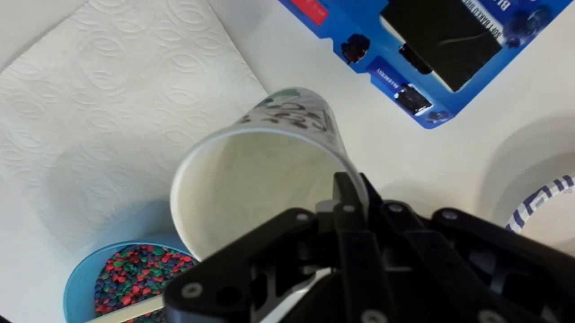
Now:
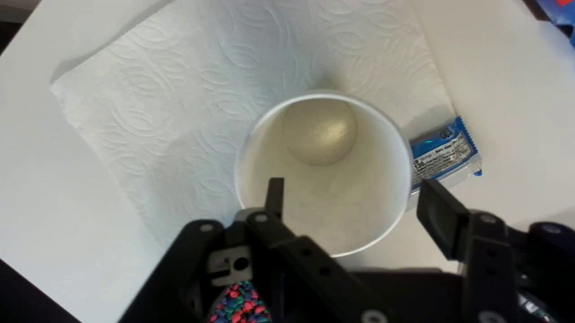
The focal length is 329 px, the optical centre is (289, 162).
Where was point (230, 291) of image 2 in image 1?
[117, 276]
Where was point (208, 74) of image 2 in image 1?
[78, 97]
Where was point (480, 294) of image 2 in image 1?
on the gripper
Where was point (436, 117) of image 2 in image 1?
hidden
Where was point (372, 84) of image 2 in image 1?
[209, 94]
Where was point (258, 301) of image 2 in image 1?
[144, 283]
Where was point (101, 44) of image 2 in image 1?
out of view
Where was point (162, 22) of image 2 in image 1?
[34, 58]
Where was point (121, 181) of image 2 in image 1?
[22, 192]
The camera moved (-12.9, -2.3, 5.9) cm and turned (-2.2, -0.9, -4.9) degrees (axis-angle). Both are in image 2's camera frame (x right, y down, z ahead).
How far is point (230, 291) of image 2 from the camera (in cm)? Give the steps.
Match in image 1: (117, 276)
Lens distortion: small
Without the rotation = (117, 276) rotated by (2.2, 0.9, 4.9) degrees = (117, 247)
Parallax in x = 117 − 230 = -113 px
Pixels from centre = 117 − 289 = -172 px
Depth = (focal length × move right − pixels from centre × move ahead) / parallax = (329 × (-12.9) − (-172) × 5.9) / (-113) = (-4244.1 − (-1014.8)) / (-113) = -3229.3 / (-113) = 28.6 cm
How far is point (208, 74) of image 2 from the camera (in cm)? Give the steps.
Match in image 1: (78, 97)
Lens distortion: small
Without the rotation = (78, 97) rotated by (2.2, 0.9, 4.9) degrees = (90, 67)
Parallax in x = 90 − 208 = -118 px
Pixels from centre = 90 − 289 = -199 px
Depth = (focal length × move right − pixels from centre × move ahead) / parallax = (329 × (-12.9) − (-199) × 5.9) / (-118) = (-4244.1 − (-1174.1)) / (-118) = -3070 / (-118) = 26.0 cm
